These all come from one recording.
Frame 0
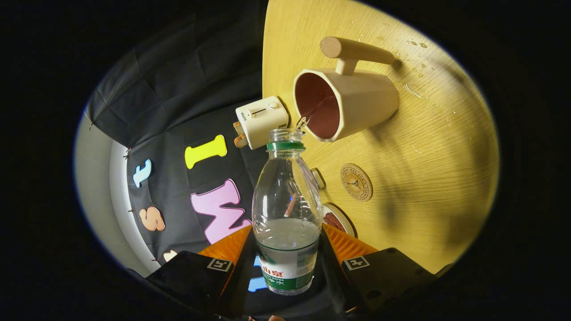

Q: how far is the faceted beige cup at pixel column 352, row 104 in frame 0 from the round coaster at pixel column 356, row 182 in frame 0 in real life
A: 9.0 inches.
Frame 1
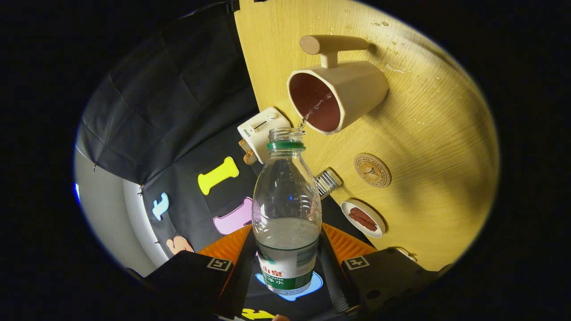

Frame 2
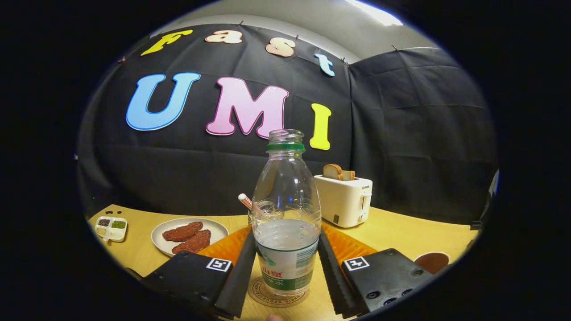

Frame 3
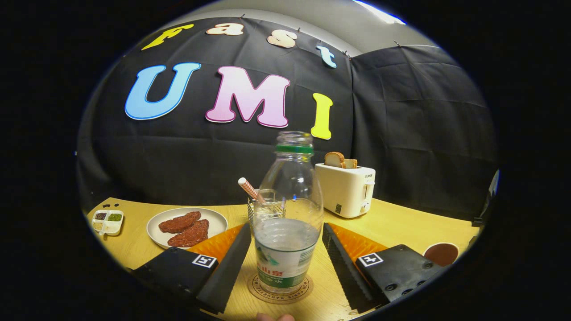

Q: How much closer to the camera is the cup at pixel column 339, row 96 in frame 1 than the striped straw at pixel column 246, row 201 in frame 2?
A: 6.5 inches.
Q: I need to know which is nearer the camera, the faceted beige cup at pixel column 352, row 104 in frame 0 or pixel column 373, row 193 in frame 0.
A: The faceted beige cup at pixel column 352, row 104 in frame 0.
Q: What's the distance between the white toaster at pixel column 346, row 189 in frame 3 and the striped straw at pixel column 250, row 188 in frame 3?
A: 10.4 inches.
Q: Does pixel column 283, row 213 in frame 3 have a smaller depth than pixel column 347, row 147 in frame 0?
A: Yes.
